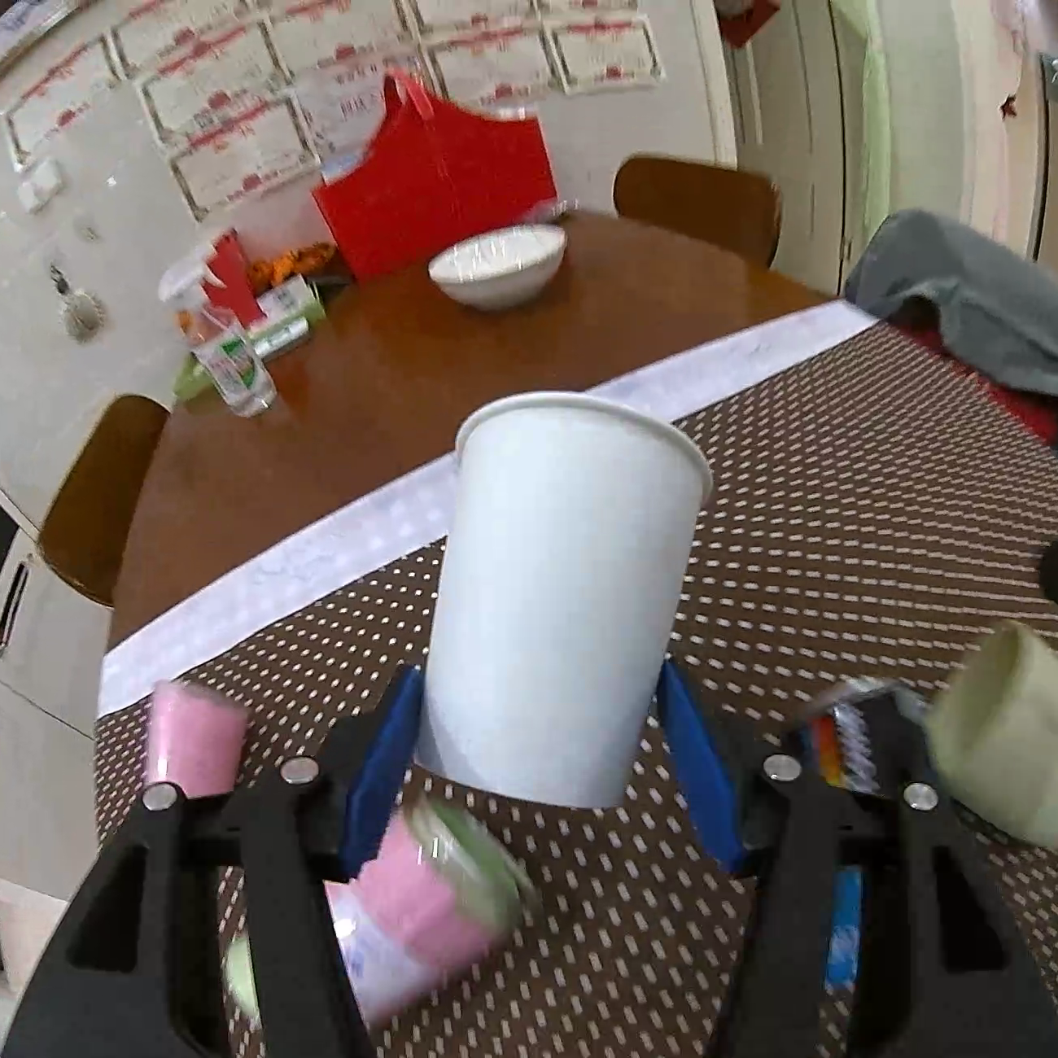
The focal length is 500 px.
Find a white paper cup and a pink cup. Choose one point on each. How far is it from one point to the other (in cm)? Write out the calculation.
White paper cup: at (580, 497), depth ~ 10.3 cm
Pink cup: at (196, 729), depth ~ 21.6 cm
Gap in the image plane ~ 22.6 cm
Depth gap = 21.6 - 10.3 = 11.3 cm
Distance = sqrt(gap in the image plane**2 + depth gap**2) = sqrt(22.6**2 + 11.3**2) = 25.3 cm
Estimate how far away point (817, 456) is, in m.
0.300
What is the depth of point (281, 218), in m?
0.742
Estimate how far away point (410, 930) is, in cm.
13.3
